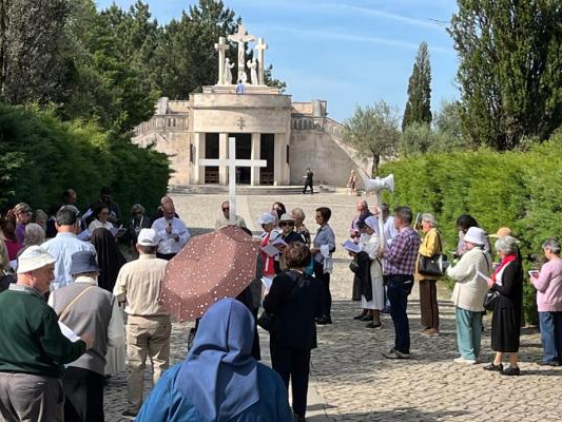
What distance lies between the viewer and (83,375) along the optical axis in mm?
6735

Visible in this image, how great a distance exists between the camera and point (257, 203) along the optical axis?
44.8m

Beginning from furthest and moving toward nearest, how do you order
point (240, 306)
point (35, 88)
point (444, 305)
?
point (35, 88) → point (444, 305) → point (240, 306)

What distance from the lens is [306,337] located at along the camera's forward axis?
7.81 m

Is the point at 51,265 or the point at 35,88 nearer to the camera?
the point at 51,265

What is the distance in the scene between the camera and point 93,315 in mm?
6678

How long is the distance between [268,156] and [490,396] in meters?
54.5

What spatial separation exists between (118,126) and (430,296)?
1047 inches

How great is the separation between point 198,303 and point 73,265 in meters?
1.41

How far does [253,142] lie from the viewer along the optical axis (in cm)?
5867

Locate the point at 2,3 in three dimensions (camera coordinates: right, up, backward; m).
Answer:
(-6.57, 4.89, -20.50)

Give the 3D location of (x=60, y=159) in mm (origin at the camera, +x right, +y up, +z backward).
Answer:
(-4712, 1093, -18582)

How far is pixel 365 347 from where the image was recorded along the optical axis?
12.0 m

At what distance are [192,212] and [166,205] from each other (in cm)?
2422

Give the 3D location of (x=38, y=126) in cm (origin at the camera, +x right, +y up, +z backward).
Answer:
(-459, 161, -1646)

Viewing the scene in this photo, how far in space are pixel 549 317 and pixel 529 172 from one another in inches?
125

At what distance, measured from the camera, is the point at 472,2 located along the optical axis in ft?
76.1

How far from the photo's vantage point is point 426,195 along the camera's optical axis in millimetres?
20890

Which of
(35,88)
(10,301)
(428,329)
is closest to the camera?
(10,301)

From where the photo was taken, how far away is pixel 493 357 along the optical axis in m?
11.5

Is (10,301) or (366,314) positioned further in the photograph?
(366,314)

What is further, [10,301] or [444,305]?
[444,305]

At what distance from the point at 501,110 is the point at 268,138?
41.0 m
